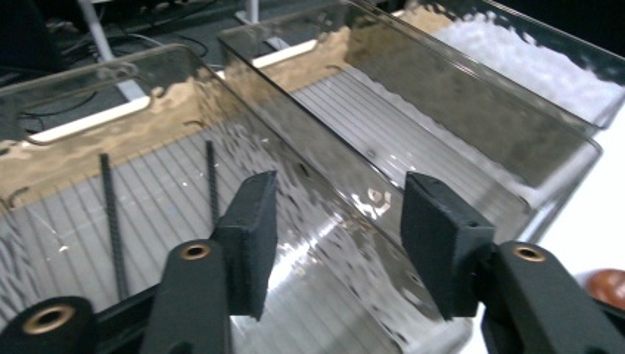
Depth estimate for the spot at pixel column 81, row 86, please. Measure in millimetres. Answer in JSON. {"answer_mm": 217}
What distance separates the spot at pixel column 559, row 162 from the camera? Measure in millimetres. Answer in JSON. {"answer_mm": 266}
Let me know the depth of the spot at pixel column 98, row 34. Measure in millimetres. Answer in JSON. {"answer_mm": 1272}
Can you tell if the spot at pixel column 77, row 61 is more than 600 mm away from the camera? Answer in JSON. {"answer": true}
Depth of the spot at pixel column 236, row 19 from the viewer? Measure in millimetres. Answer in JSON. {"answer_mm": 1716}
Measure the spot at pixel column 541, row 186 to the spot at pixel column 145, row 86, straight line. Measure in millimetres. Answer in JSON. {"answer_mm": 354}
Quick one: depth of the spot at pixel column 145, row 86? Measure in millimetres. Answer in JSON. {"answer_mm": 245}
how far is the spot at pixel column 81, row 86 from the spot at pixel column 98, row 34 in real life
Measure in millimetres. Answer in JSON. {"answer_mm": 1366}
